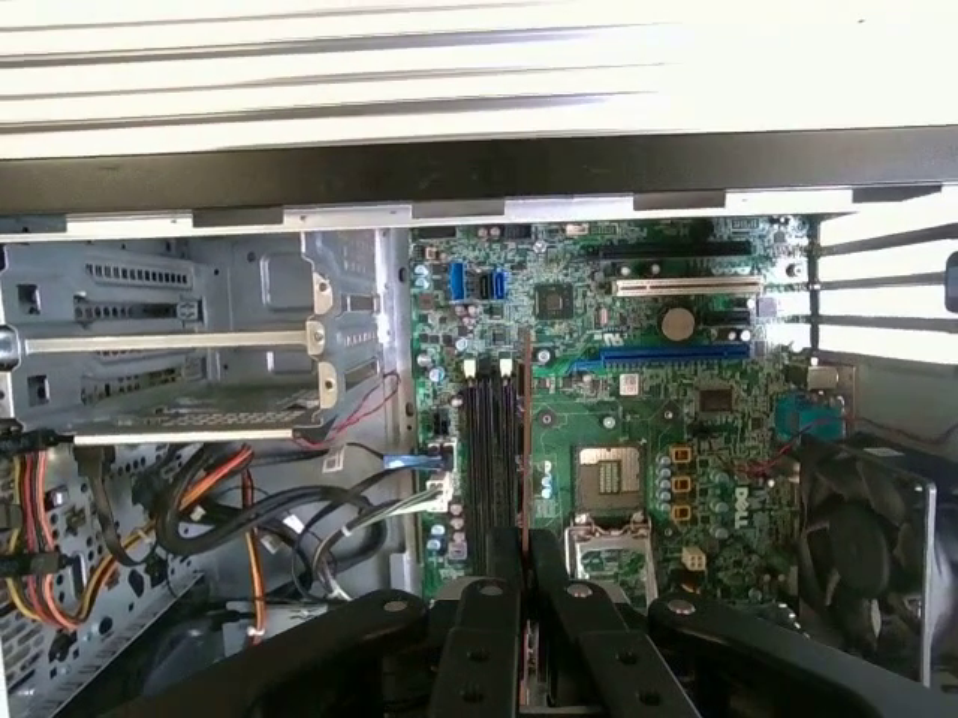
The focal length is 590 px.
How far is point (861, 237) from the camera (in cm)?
31.7
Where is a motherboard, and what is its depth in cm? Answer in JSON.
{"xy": [653, 355], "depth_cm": 35.5}
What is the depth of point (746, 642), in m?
0.10
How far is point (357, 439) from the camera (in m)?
0.38
